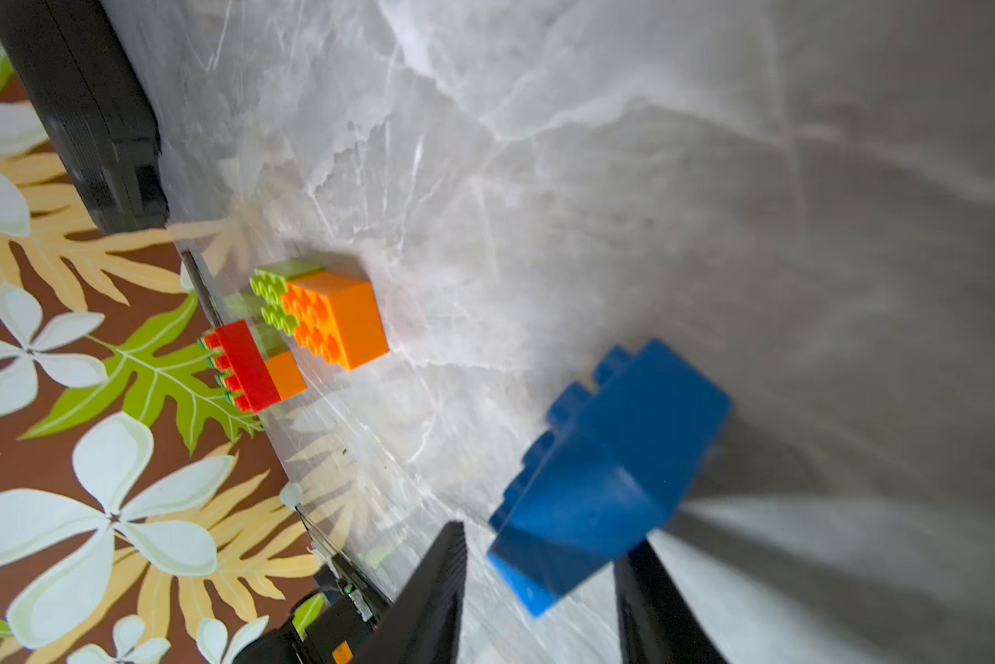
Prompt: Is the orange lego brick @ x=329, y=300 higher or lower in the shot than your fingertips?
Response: Higher

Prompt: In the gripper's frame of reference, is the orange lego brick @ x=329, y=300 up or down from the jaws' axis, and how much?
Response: Up: 31 millimetres

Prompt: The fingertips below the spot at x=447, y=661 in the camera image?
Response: No

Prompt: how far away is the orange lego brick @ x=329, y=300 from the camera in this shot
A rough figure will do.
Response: Roughly 149 millimetres

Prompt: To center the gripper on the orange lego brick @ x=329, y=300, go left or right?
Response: Left

